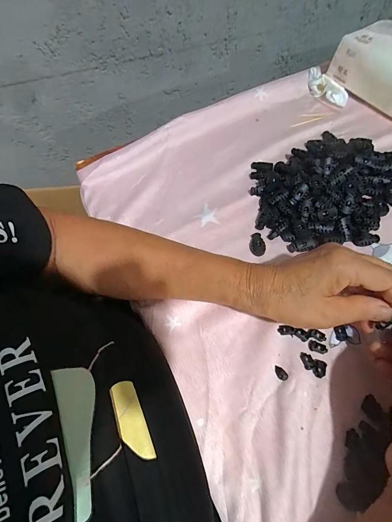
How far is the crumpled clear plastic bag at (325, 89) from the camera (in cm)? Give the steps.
Opposite edges: (308, 75), (345, 105)
Real size ≈ 8.2 cm
Size in the image = √((345 - 308)² + (105 - 75)²) = 48 px
Focal length ≈ 300 px
Distance from the camera = focal length × real size / size in the image = 300 × 8.2 / 48 = 51.2 cm
